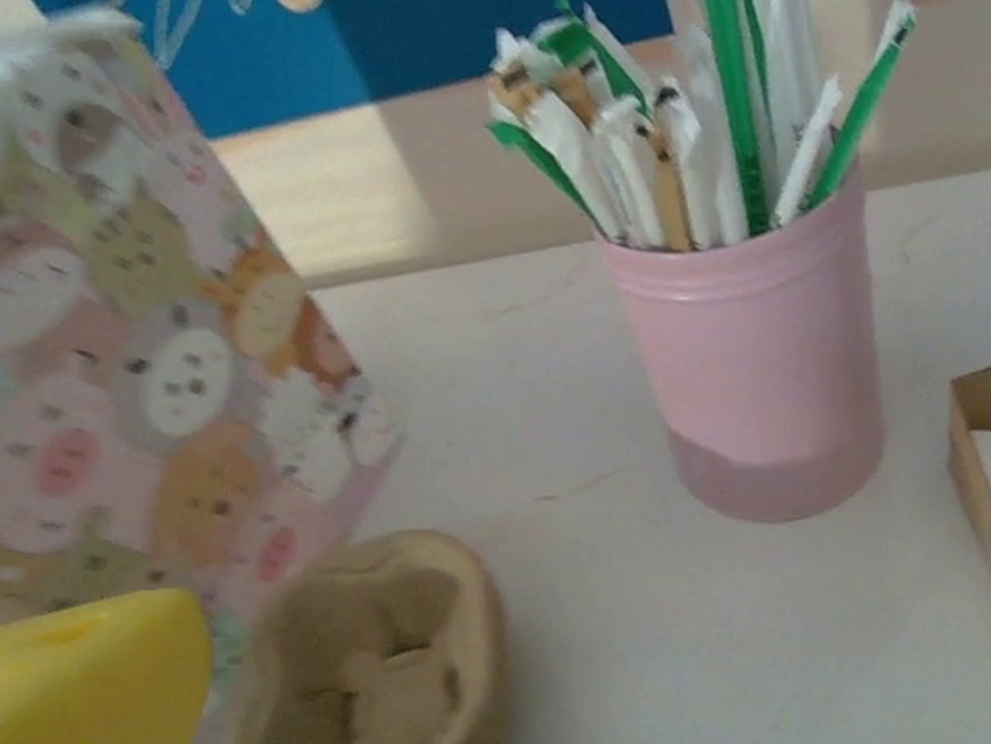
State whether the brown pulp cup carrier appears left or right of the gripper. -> left
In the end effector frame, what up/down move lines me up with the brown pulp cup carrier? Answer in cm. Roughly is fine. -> 22 cm down
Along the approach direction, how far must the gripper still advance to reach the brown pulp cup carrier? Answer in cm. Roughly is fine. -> 17 cm
